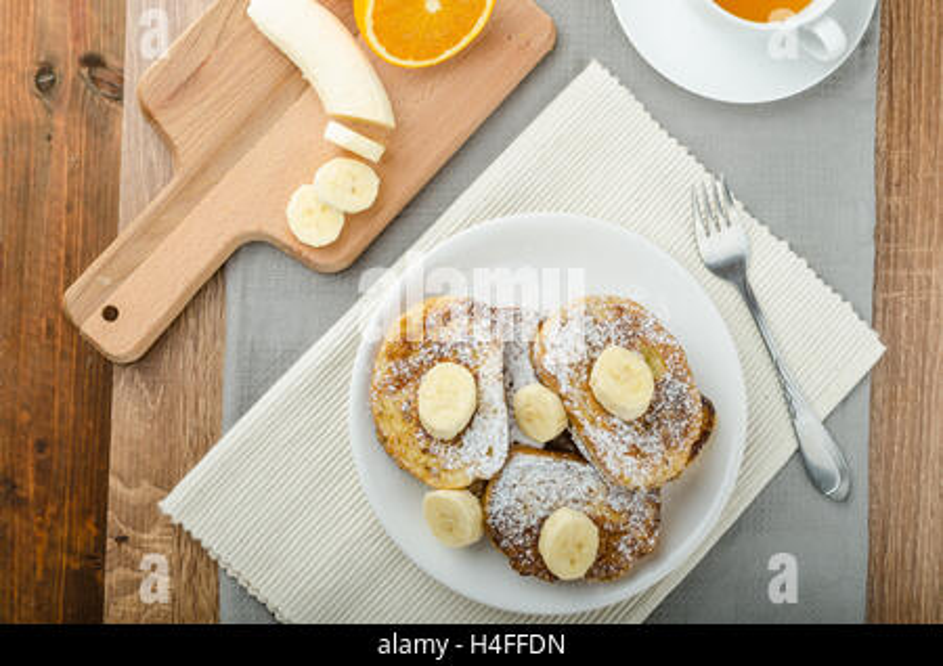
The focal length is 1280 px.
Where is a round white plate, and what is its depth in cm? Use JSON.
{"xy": [602, 277], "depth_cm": 68.2}
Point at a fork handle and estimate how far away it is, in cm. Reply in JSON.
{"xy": [803, 415], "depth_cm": 68.4}
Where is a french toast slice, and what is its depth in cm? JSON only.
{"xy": [405, 378], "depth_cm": 64.7}
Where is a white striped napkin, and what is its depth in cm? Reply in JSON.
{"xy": [300, 422], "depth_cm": 68.7}
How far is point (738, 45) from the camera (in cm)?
68.2
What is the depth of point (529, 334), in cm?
66.1
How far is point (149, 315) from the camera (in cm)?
69.2
